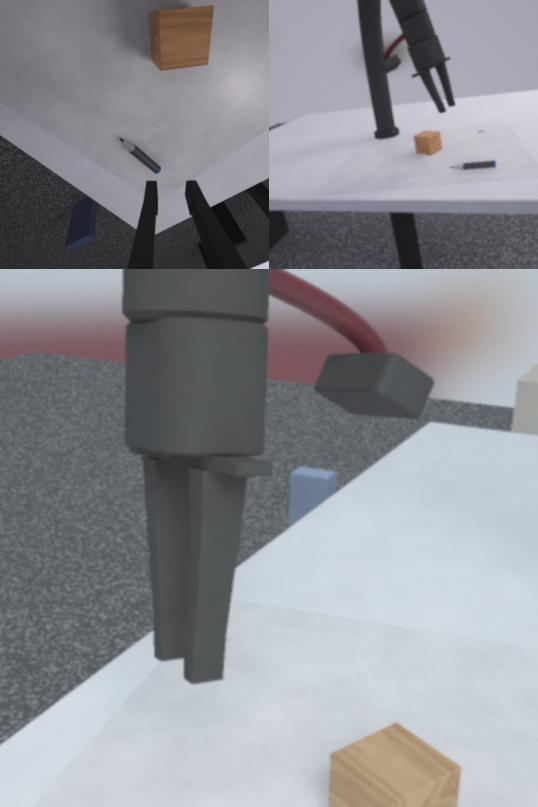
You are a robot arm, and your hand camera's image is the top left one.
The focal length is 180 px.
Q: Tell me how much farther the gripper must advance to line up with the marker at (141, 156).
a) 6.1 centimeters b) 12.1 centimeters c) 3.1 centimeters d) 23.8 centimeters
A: b) 12.1 centimeters
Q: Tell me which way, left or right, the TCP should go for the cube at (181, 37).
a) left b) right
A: b) right
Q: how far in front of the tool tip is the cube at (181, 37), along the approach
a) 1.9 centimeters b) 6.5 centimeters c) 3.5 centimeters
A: b) 6.5 centimeters
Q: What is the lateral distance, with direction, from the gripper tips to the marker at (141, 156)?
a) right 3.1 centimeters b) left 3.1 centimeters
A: b) left 3.1 centimeters
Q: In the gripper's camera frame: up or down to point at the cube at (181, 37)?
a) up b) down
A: a) up
